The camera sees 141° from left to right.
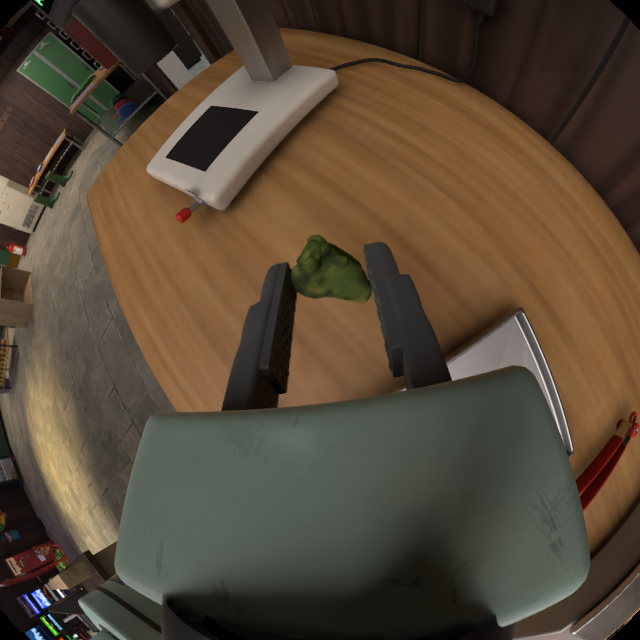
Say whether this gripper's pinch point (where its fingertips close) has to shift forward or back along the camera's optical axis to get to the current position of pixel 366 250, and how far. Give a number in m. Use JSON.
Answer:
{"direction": "back", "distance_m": 0.023}

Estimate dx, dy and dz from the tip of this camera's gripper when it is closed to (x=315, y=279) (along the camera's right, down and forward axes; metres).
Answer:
(-0.006, 0.018, -0.021)

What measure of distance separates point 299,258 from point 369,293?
3.5 centimetres

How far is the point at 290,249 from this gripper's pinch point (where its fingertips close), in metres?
0.10

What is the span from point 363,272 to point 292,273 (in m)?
0.03

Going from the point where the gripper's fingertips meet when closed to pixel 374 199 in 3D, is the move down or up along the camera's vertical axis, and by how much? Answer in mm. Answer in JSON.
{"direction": "up", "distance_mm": 73}

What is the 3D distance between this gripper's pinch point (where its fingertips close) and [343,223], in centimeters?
10.0

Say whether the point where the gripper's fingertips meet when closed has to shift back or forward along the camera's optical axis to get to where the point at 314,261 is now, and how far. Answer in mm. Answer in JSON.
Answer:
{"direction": "back", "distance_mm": 28}

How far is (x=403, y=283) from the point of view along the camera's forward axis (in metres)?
0.08

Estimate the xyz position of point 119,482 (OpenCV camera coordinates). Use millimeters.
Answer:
(-1575, 1277, 1326)

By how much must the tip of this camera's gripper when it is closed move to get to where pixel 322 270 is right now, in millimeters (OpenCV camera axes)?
(-3, 14, -22)

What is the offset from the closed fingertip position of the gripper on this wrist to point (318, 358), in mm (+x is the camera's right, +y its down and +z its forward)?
(-6, 66, 79)

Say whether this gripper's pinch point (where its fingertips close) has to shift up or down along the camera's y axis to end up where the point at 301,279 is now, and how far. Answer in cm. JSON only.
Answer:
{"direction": "down", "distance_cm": 1.8}

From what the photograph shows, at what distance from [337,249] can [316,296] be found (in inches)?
0.92

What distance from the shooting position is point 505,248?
18.5cm

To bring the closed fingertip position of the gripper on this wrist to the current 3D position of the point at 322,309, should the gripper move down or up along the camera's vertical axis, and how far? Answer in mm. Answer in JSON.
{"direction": "down", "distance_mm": 26}

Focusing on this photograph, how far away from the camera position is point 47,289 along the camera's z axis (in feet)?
5.92

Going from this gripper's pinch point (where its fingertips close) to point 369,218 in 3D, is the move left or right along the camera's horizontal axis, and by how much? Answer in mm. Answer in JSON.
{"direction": "right", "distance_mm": 39}

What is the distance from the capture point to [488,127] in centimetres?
19.5

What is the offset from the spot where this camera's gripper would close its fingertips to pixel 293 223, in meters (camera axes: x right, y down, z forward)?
(-0.028, -0.053, 0.095)
